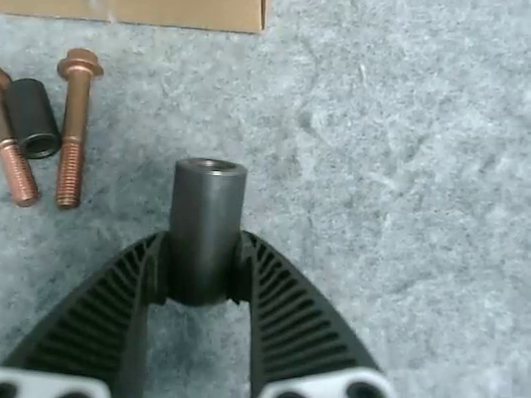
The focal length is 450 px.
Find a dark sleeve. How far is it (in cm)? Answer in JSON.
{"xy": [208, 204], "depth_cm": 11.2}
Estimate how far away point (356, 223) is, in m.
0.173
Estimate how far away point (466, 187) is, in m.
0.176
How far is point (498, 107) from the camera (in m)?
0.190
